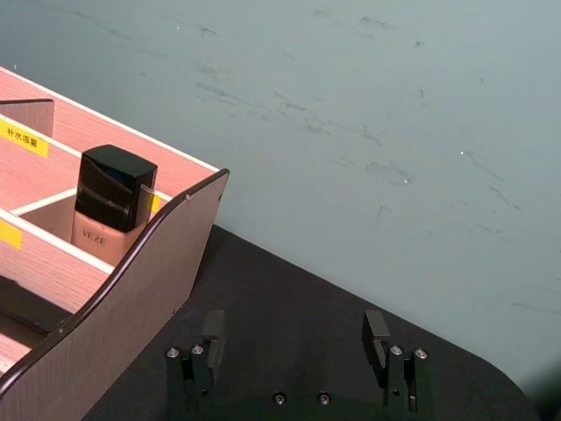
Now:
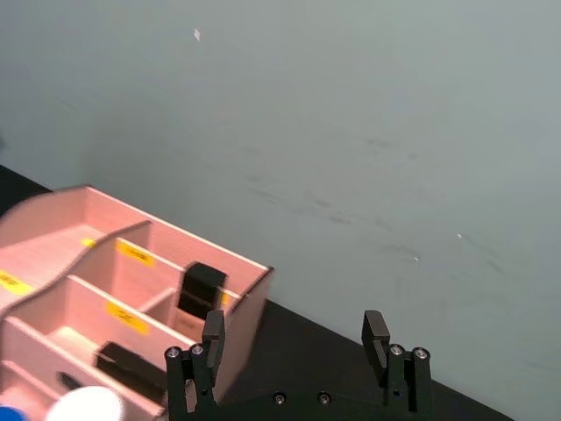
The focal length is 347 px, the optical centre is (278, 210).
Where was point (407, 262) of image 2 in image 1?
[393, 185]
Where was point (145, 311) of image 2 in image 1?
[22, 215]
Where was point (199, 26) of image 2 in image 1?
out of view
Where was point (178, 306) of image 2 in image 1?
[76, 209]
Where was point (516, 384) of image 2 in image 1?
[497, 327]
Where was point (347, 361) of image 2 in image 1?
[313, 300]
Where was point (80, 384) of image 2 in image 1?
out of view
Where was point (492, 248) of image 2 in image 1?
[498, 170]
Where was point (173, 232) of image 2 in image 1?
[86, 117]
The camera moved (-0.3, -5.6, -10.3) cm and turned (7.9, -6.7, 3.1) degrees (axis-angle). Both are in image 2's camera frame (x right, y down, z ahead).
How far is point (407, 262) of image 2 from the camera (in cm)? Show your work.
In image 1: (393, 185)
Lens distortion: small
Corrected for the turn = (393, 185) rotated by (-7.9, 6.7, -3.1) degrees = (440, 225)
Parallax in y = 225 - 262 = -37 px
Pixels from centre = 225 - 210 = 15 px
Depth = (focal length * move down - pixels from centre * move ahead) / parallax = (347 * (-5.6) - 15 * (-10.3)) / (-37) = (-1943.2 - (-154.5)) / (-37) = -1788.7 / (-37) = 48.3 cm
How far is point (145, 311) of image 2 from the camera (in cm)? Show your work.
In image 1: (22, 215)
Lens distortion: small
Corrected for the turn = (22, 215) rotated by (-7.9, 6.7, -3.1) degrees = (79, 273)
Parallax in x = 79 - 145 = -66 px
Pixels from centre = 79 - 278 = -199 px
Depth = (focal length * move right - pixels from centre * move ahead) / parallax = (347 * (-0.3) - (-199) * (-10.3)) / (-66) = (-104.1 - 2049.7) / (-66) = -2153.8 / (-66) = 32.6 cm
